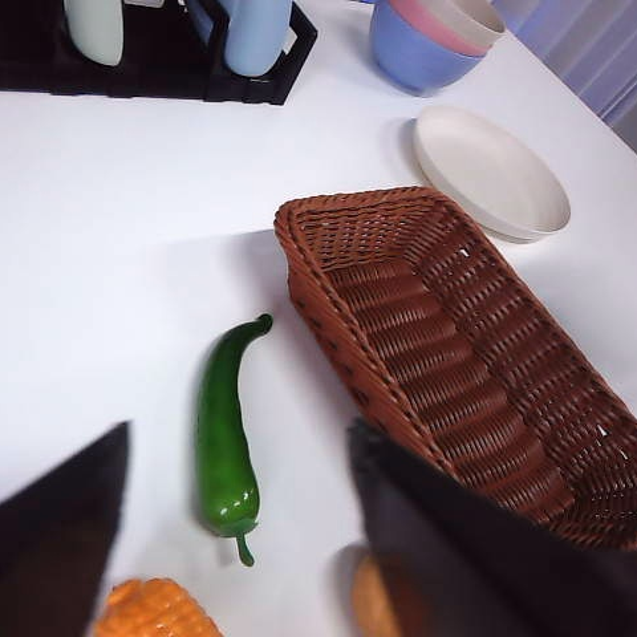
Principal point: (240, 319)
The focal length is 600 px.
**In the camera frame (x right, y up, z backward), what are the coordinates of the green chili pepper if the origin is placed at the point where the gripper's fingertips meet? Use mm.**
(-6, -63, -170)

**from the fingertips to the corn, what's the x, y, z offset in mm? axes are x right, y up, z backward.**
(-40, -92, -116)

